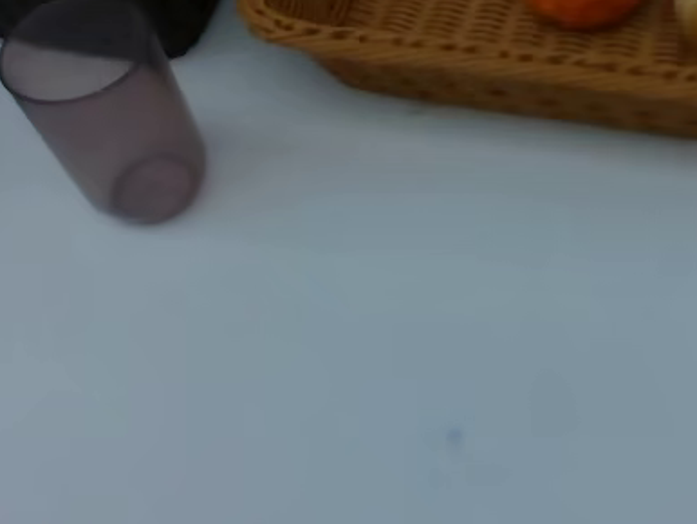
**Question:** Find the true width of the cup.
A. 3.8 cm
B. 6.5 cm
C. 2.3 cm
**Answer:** B

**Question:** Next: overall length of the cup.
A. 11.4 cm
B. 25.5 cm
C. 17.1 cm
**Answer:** A

